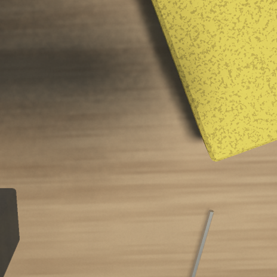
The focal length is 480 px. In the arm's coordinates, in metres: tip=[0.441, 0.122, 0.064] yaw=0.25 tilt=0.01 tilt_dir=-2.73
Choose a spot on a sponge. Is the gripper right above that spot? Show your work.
Sponge: at (245, 64)
Spot straight below the gripper: (151, 94)
Offset right in the image ≈ 0.042 m
Offset up in the image ≈ 0.021 m
Image right, in the arm's axes = (cos(yaw), sin(yaw)) = (cos(0.25), sin(0.25)) = (0.969, 0.247)
Image up, in the arm's axes = (-sin(yaw), cos(yaw)) = (-0.247, 0.969)
Move = offset right · image right + offset up · image up = 0.042 · (0.969, 0.247) + 0.021 · (-0.247, 0.969) = (0.036, 0.031) m
New position = tip + move = (0.441, 0.122) + (0.036, 0.031) = (0.477, 0.153) m
Distance to move = √(0.036² + 0.031²) = 0.048 m
Lined up (within 0.02 m)? 0.048 ≥ 0.02, so no
